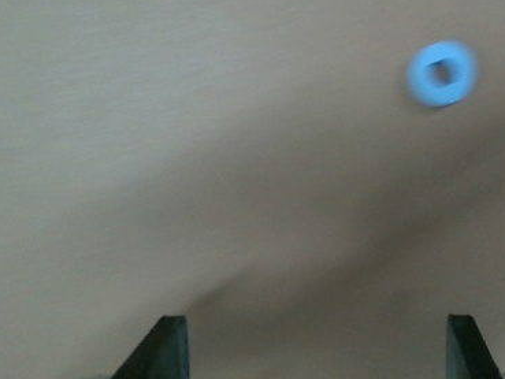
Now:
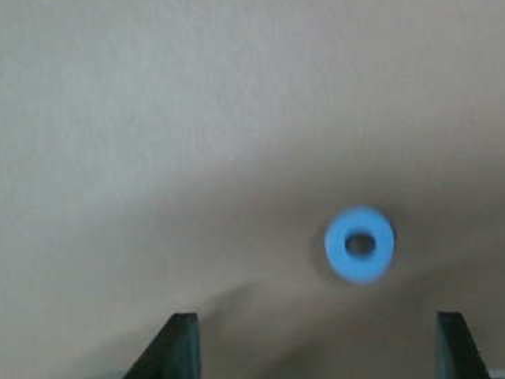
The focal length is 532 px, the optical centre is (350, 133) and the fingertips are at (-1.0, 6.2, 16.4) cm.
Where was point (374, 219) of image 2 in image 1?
[454, 47]
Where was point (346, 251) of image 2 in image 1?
[431, 79]
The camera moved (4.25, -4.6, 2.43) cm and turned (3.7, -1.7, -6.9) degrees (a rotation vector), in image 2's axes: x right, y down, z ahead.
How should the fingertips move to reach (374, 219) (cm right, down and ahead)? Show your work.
In image 1: (454, 47)
Lens distortion: small
With the camera's turn undone = (454, 47) rotated by (-3.7, 1.7, 6.9) degrees = (477, 95)
Shift in y = 95 - 219 = -124 px
Pixels from centre = 95 - 133 = -38 px
Depth = (focal length * move down - pixels from centre * move ahead) / shift = (532 * (-4.6) - (-38) * 2.43) / (-124) = (-2447.2 - (-92.34)) / (-124) = -2354.86 / (-124) = 19.0 cm
Right of the camera = (x - centre x) * depth / focal length = (374 - 350) * 19.0 / 532 = 0.9 cm
Down from the camera = (y - centre y) * depth / focal length = (219 - 133) * 19.0 / 532 = 3.1 cm
From the fingertips = (right, down, depth) - fingertips = (0.9, 3.1, 19.0) - (-1.0, 6.2, 16.4) = (1.9, -3.1, 2.6) cm
Between the fingers? no
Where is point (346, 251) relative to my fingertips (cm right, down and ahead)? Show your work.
In image 1: (431, 79)
Lens distortion: small
With the camera's turn undone = (431, 79) rotated by (-3.7, 1.7, 6.9) degrees = (451, 124)
Shift in y = 124 - 251 = -127 px
Pixels from centre = 124 - 133 = -9 px
Depth = (focal length * move down - pixels from centre * move ahead) / shift = (532 * (-4.6) - (-9) * 2.43) / (-127) = (-2447.2 - (-21.87)) / (-127) = -2425.33 / (-127) = 19.1 cm
Right of the camera = (x - centre x) * depth / focal length = (346 - 350) * 19.1 / 532 = -0.1 cm
Down from the camera = (y - centre y) * depth / focal length = (251 - 133) * 19.1 / 532 = 4.2 cm
From the fingertips = (right, down, depth) - fingertips = (-0.1, 4.2, 19.1) - (-1.0, 6.2, 16.4) = (0.9, -2.0, 2.7) cm
Between the fingers? no
